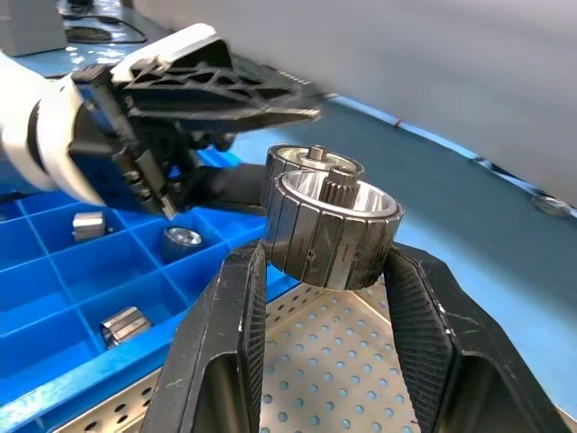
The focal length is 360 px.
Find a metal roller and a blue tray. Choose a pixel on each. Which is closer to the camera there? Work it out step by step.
Metal roller: pixel (334, 225), depth ≈ 8.1 cm
Blue tray: pixel (63, 284), depth ≈ 23.3 cm
Depths: 8.1 < 23.3
Answer: metal roller
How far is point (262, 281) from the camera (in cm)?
8.4
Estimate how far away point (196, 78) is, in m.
0.117
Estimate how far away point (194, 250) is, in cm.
28.5
